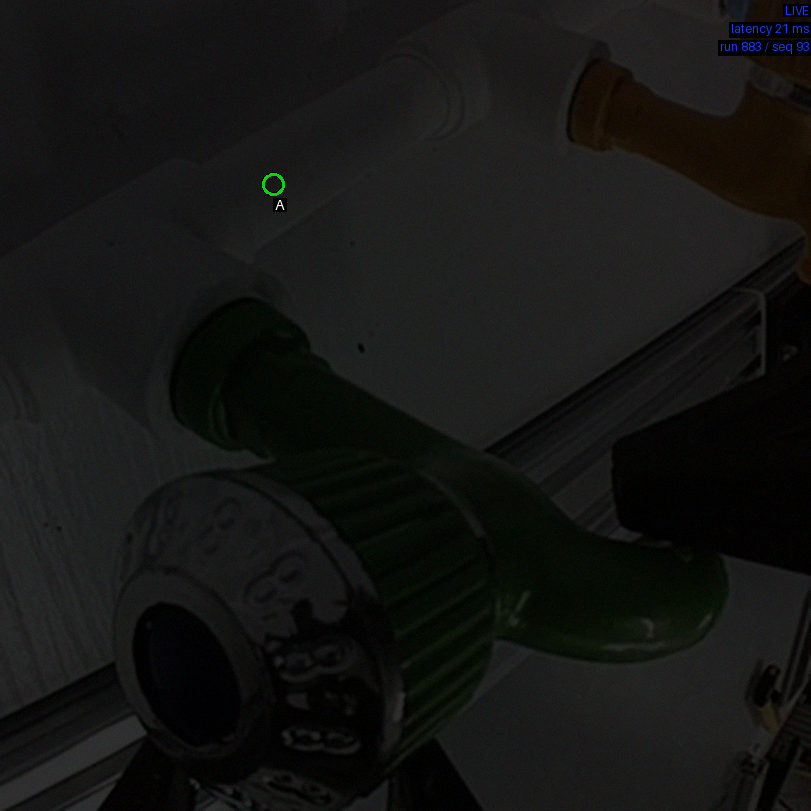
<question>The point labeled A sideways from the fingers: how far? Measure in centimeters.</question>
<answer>0.7 cm to the left.</answer>
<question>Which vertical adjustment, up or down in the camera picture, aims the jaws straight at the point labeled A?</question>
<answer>Up.</answer>
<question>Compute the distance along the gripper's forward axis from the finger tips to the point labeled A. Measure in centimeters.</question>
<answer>12.5 cm.</answer>
